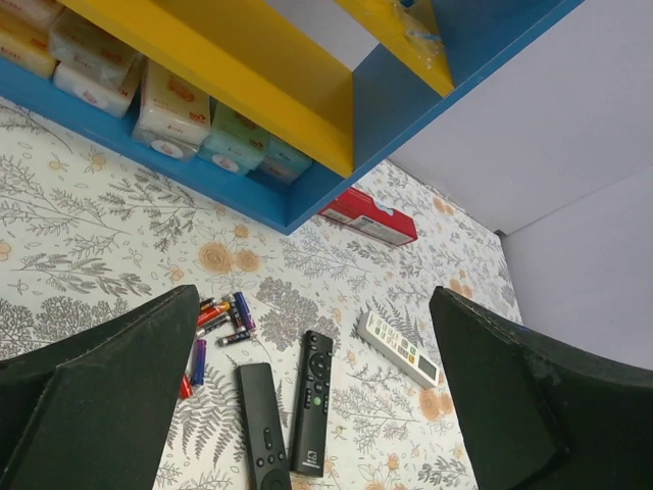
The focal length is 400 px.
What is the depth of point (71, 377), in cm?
7.4
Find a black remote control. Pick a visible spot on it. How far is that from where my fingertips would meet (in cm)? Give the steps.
Where the fingertips would meet: at (314, 297), depth: about 14.9 cm
Black remote control: at (259, 408), depth: about 39.0 cm
Ahead = object depth - fingertip depth = 39.0 - 14.9 = 24.1 cm
Right of the fingertips: about -5.6 cm
Down from the fingertips: about 13.9 cm
Total distance = sqrt(ahead^2 + right^2 + down^2) = sqrt(24.1^2 + (-5.6)^2 + 13.9^2) = 28.4 cm
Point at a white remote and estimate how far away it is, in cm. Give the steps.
Pixel: (374, 329)
Edges: (391, 360), (407, 340)
Apparent span = sqrt((407 - 391)^2 + (360 - 340)^2) = 26 px
Actual span: about 3.7 cm
Depth = focal length * actual span / apparent span = 400 * 3.7 / 26 = 56.9 cm
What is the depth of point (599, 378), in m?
0.067
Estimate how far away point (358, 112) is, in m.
0.484
